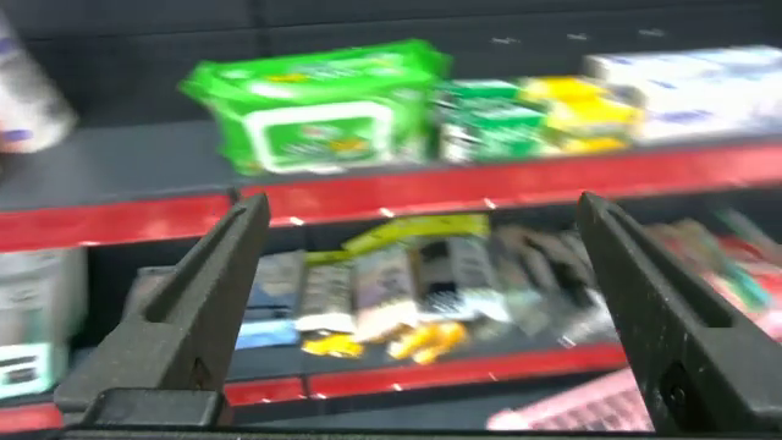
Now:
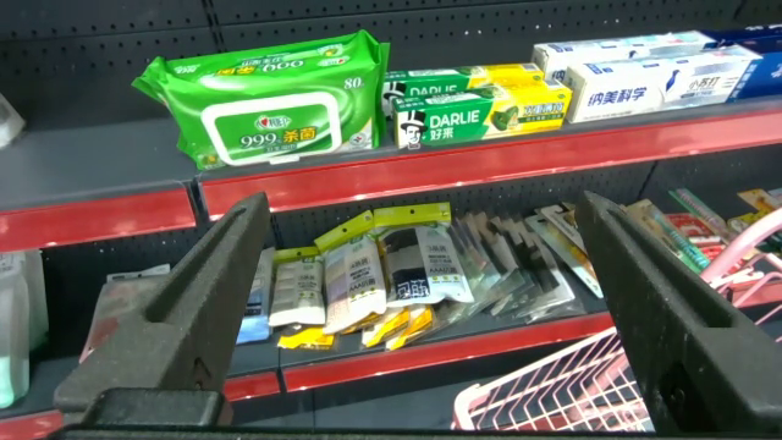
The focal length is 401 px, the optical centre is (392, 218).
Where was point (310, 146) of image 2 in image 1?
[355, 157]
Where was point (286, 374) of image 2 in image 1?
[310, 381]
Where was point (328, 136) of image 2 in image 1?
[373, 147]
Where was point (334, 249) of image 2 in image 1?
[365, 256]
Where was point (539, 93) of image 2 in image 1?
[597, 110]
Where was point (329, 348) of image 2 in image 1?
[357, 357]
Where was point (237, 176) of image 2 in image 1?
[277, 184]
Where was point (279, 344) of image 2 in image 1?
[305, 349]
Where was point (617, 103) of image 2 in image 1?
[683, 123]
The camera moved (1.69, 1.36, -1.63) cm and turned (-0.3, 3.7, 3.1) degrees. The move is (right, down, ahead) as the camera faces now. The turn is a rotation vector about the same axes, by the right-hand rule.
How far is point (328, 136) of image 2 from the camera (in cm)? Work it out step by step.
In image 1: (373, 147)
Lens distortion: small
With the camera's turn undone = (373, 147) rotated by (0.3, -3.7, -3.1) degrees = (343, 146)
Disparity in x = 343 - 328 = 15 px
Pixels from centre = 343 - 392 = -49 px
Depth = (focal length × move right - pixels from centre × move ahead) / disparity = (401 × 1.69 - (-49) × (-1.63)) / 15 = (677.69 - 79.87) / 15 = 597.82 / 15 = 39.9 cm
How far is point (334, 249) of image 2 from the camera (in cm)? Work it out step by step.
In image 1: (365, 256)
Lens distortion: small
With the camera's turn undone = (365, 256) rotated by (0.3, -3.7, -3.1) degrees = (341, 256)
Disparity in x = 341 - 334 = 7 px, too small to triangulate
Depth ≈ 87.3 cm
